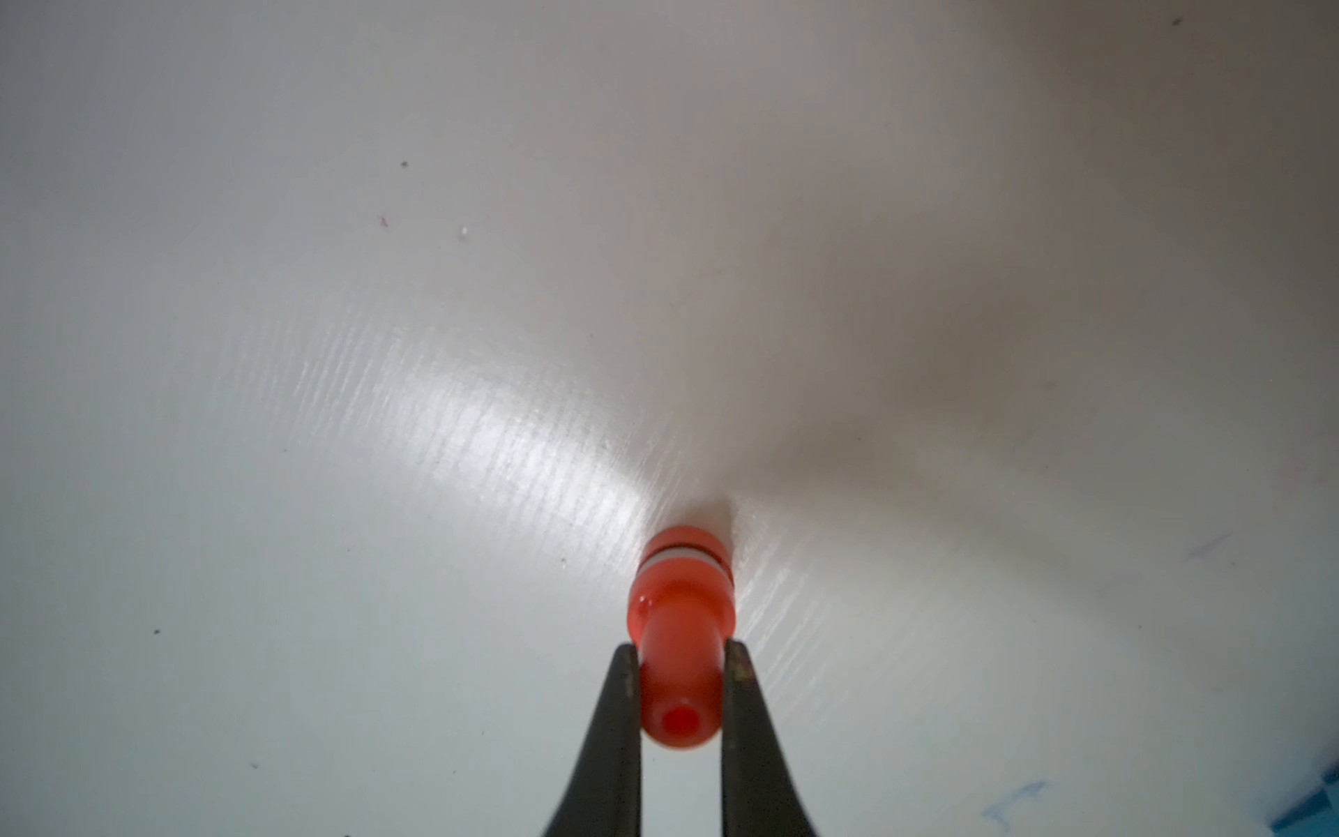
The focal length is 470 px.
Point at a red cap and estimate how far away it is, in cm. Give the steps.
Pixel: (681, 602)
Opposite edges: (681, 526), (681, 747)
Size in the image = 747 - 526 = 221 px
Physical size ≈ 4.8 cm
Depth = focal length × physical size / size in the image = 470 × 4.8 / 221 = 10.2 cm
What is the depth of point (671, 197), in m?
0.101
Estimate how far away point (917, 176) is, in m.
0.101
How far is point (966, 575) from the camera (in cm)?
13.1
